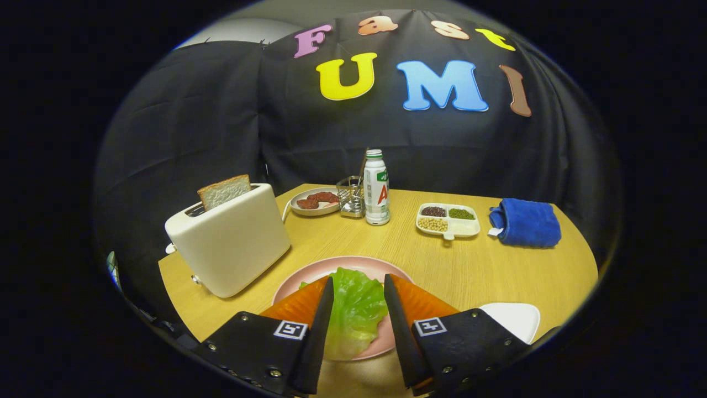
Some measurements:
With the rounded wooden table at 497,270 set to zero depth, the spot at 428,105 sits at 13 in.
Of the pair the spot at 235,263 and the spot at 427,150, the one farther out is the spot at 427,150.
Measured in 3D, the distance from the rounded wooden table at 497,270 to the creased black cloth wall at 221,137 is 48 in.
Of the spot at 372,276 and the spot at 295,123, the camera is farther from the spot at 295,123.
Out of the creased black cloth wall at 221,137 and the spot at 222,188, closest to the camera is the spot at 222,188.
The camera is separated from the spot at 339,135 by 30 in.
